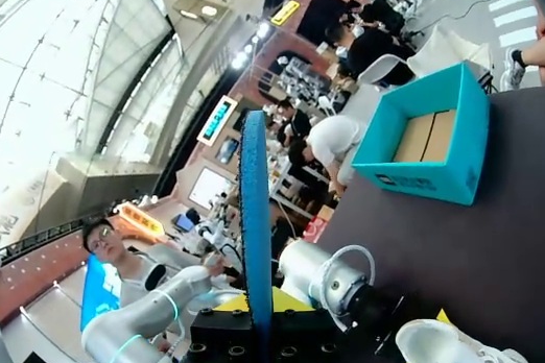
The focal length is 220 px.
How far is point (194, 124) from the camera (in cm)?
715.2
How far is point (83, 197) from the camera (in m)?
4.07
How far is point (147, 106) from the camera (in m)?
5.38
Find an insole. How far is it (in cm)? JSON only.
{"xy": [255, 263], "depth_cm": 8.1}
